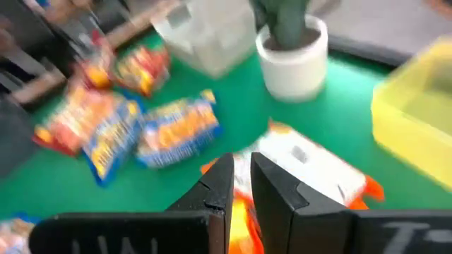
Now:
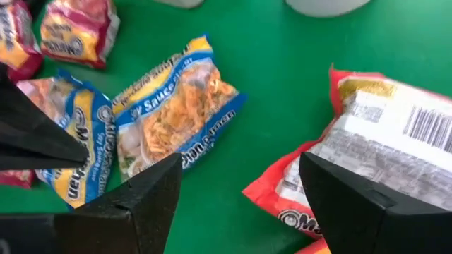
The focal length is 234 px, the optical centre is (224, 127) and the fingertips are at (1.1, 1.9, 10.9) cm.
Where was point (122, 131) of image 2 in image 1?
[147, 130]
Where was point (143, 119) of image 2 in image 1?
[161, 126]
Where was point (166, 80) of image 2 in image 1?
[182, 108]
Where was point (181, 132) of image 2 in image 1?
[180, 136]
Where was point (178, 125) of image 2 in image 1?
[180, 132]
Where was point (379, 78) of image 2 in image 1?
[287, 126]
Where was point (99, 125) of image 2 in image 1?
[136, 123]
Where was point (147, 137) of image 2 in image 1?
[160, 136]
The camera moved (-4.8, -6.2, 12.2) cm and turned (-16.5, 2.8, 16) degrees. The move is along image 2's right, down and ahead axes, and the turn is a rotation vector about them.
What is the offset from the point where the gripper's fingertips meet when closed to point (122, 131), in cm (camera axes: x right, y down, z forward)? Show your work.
Match in image 1: (147, 130)
Lens distortion: small
With the camera's turn undone = (147, 130) rotated by (16.5, -2.8, -16) degrees = (126, 86)
Disparity in y = 86 - 131 = -45 px
Pixels from centre = 86 - 127 = -41 px
Depth = (focal length × move down - pixels from centre × move ahead) / disparity = (234 × (-6.2) - (-41) × 12.2) / (-45) = (-1450.8 - (-500.2)) / (-45) = -950.6 / (-45) = 21.1 cm
Right of the camera = (x - centre x) × depth / focal length = (122 - 224) × 21.1 / 234 = -9.2 cm
Down from the camera = (y - centre y) × depth / focal length = (131 - 127) × 21.1 / 234 = 0.4 cm
Offset = (right, down, depth) - fingertips = (-9.2, 0.4, 21.1) - (1.1, 1.9, 10.9) = (-10.3, -1.5, 10.2) cm
Would closing now pinch that exact spot? no
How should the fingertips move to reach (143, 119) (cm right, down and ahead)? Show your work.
Match in image 1: (161, 126)
Lens distortion: small
With the camera's turn undone = (161, 126) rotated by (16.5, -2.8, -16) degrees = (139, 77)
Disparity in y = 77 - 119 = -42 px
Pixels from centre = 77 - 127 = -50 px
Depth = (focal length × move down - pixels from centre × move ahead) / disparity = (234 × (-6.2) - (-50) × 12.2) / (-42) = (-1450.8 - (-610)) / (-42) = -840.8 / (-42) = 20.0 cm
Right of the camera = (x - centre x) × depth / focal length = (143 - 224) × 20.0 / 234 = -6.9 cm
Down from the camera = (y - centre y) × depth / focal length = (119 - 127) × 20.0 / 234 = -0.7 cm
Offset = (right, down, depth) - fingertips = (-6.9, -0.7, 20.0) - (1.1, 1.9, 10.9) = (-8.0, -2.6, 9.1) cm
Would closing now pinch that exact spot? no
